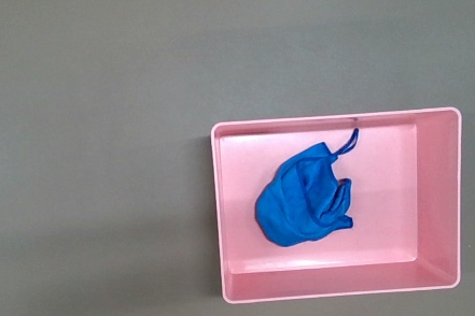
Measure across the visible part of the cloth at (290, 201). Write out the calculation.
Real size ≈ 14.9 cm
Opposite edges: (255, 215), (349, 179)
Apparent size = √((349 − 255)² + (215 − 179)²) = 101 px
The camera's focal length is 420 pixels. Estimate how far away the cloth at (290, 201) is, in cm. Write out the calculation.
Depth = focal length × real size / apparent size = 420 × 14.9 / 101 = 62.0 cm
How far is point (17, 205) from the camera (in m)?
0.641
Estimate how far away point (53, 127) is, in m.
0.624
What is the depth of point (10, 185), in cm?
63.7
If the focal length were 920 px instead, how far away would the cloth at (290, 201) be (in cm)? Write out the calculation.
Depth = focal length × real size / apparent size = 920 × 14.9 / 101 = 135.7 cm
